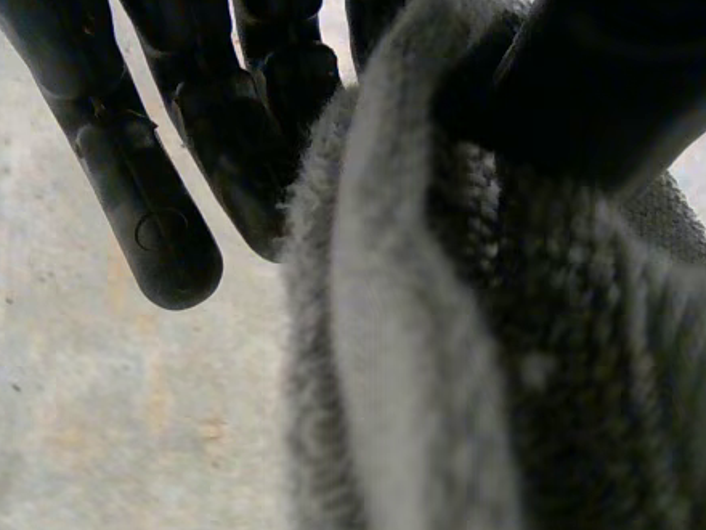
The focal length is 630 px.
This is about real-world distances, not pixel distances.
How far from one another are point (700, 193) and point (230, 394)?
26.65 inches

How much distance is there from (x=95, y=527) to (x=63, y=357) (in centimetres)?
17.6

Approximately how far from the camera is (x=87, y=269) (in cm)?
69.0

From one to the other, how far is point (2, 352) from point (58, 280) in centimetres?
9.2

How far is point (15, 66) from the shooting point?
74.2cm

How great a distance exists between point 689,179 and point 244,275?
61.5cm

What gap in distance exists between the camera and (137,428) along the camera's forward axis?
650mm

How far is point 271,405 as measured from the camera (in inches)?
26.72

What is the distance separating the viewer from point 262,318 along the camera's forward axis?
0.70m

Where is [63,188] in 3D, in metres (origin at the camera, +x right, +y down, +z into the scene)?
(-0.323, -0.085, 0.711)

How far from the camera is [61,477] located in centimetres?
62.5

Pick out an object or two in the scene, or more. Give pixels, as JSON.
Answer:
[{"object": "towel", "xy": [541, 436]}]

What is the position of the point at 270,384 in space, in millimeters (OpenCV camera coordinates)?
(-90, 131, 685)

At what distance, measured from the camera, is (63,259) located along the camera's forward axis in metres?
0.69

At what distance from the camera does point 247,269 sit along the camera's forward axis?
0.72 m
